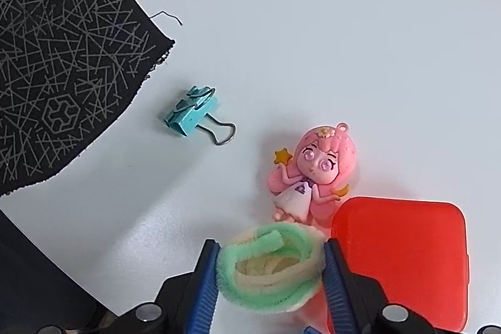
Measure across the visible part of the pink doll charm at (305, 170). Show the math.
Real size ≈ 3.8 cm
Endpoints: (273, 162), (353, 183)
Size in pixels = √((353 − 273)² + (183 − 162)²) = 83 px
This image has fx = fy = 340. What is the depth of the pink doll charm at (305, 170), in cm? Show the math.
Depth = focal length × real size / size in pixels = 340 × 3.8 / 83 = 15.6 cm
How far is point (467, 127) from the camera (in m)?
0.176
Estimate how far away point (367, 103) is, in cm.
17.8
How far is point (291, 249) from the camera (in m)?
0.122
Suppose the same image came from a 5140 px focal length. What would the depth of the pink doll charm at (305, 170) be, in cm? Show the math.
Depth = focal length × real size / size in pixels = 5140 × 3.8 / 83 = 235.3 cm
